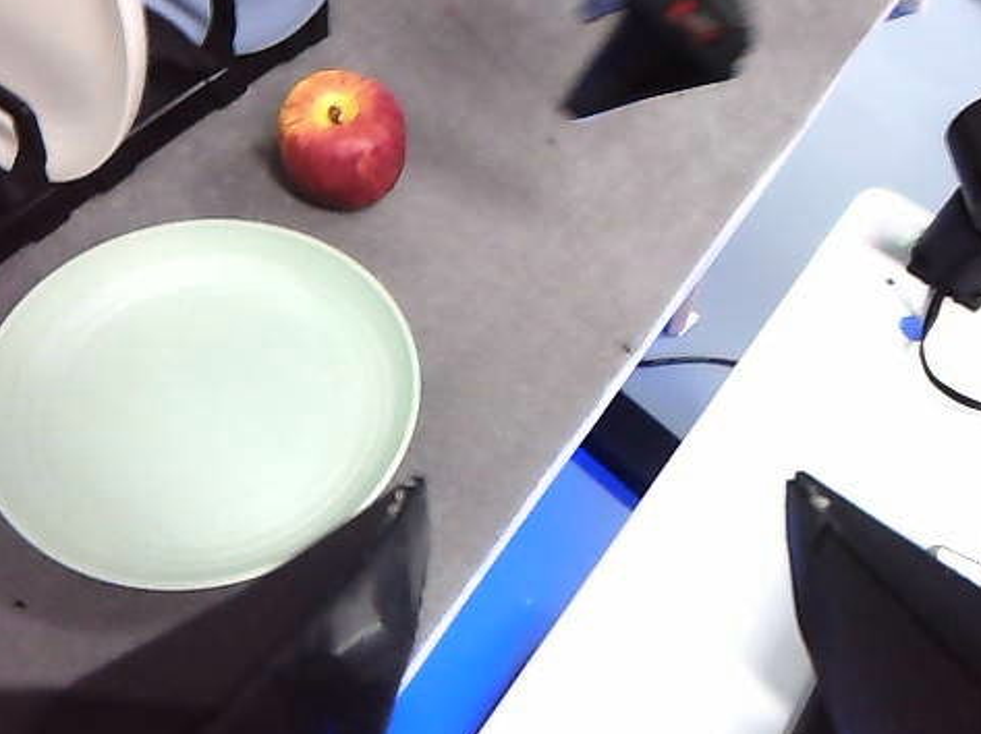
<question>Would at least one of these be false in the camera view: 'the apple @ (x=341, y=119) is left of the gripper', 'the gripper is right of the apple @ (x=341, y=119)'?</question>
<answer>no</answer>
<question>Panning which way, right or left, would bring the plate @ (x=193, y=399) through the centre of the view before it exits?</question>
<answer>left</answer>
